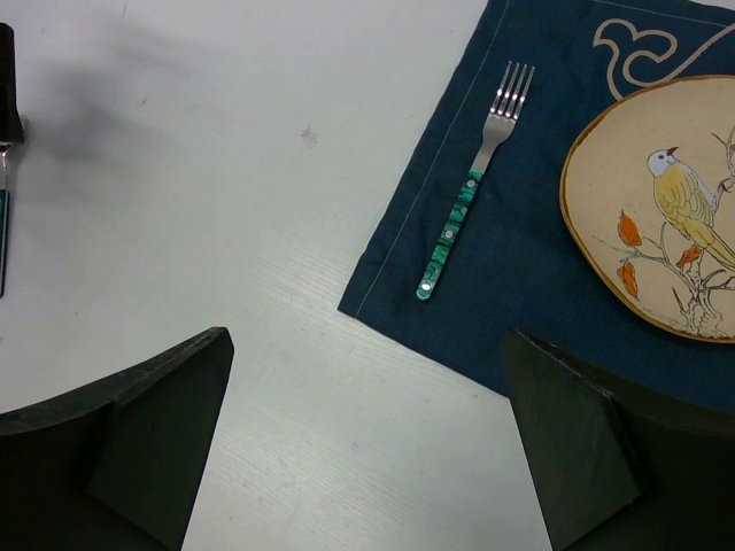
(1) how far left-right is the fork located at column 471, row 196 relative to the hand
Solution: right: 8.5 centimetres
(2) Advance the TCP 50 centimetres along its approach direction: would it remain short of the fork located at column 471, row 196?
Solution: no
